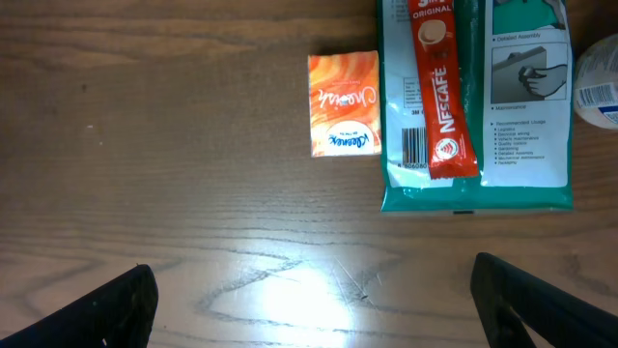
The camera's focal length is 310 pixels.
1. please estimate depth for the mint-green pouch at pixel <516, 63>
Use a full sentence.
The distance between the lens and the mint-green pouch at pixel <516, 63> is 215 mm.
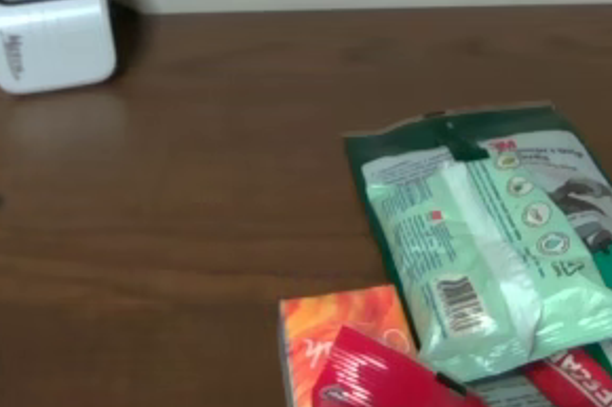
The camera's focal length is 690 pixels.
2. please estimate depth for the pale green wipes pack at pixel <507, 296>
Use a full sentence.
The distance between the lens and the pale green wipes pack at pixel <507, 296> is 260 mm.
